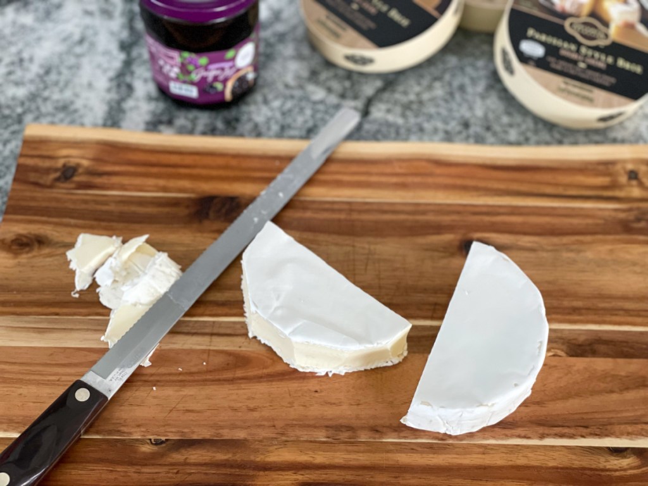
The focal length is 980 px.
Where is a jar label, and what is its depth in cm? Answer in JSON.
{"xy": [205, 71], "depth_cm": 68.3}
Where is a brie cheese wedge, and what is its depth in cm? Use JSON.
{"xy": [483, 348], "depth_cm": 57.0}
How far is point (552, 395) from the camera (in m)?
0.59
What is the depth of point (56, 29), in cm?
79.4
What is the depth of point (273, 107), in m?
0.75
